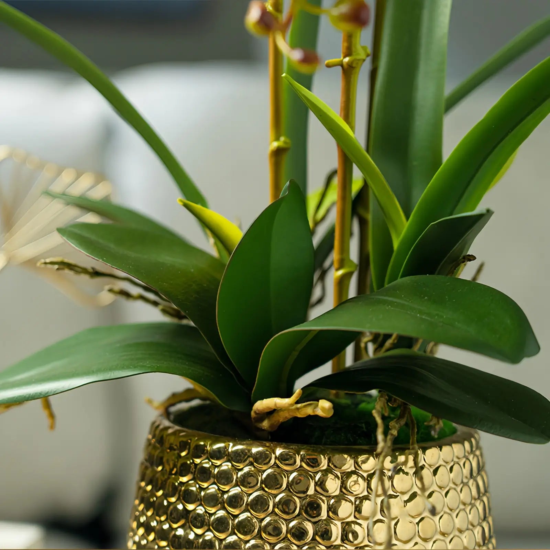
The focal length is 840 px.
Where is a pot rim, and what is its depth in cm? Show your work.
Pixel: (355, 449)
Edges: (157, 420), (478, 442)
Size in pixels = √((478 − 157)² + (442 − 420)²) = 322 px
Actual size ≈ 14.9 cm
Depth = focal length × actual size / size in pixels = 840 × 14.9 / 322 = 38.9 cm
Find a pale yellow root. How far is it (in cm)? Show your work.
Pixel: (286, 410)
Edges: (250, 416), (331, 405)
Size in pixels = √((331 − 250)² + (416 − 405)²) = 82 px
Actual size ≈ 3.6 cm
Depth = focal length × actual size / size in pixels = 840 × 3.6 / 82 = 36.9 cm
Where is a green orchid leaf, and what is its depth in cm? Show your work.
Pixel: (402, 317)
Edges: (263, 352), (518, 308)
Size in pixels = √((518 − 263)² + (352 − 308)²) = 259 px
Actual size ≈ 9.8 cm
Depth = focal length × actual size / size in pixels = 840 × 9.8 / 259 = 31.8 cm
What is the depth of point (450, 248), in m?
0.367
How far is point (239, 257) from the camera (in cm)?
35.5
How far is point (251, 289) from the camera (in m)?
0.367
